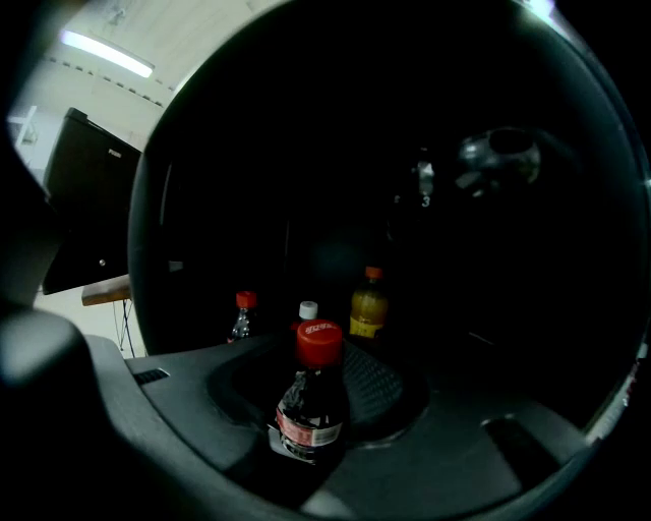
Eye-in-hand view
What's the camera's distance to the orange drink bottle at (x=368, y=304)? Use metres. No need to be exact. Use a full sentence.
The z-distance from the camera to the orange drink bottle at (x=368, y=304) is 0.24 m.

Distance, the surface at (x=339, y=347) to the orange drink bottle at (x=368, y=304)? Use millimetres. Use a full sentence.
The distance separating the surface at (x=339, y=347) and the orange drink bottle at (x=368, y=304) is roughly 159 mm.

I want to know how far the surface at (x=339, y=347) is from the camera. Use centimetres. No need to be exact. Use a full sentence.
The distance from the camera to the surface at (x=339, y=347) is 9 cm.

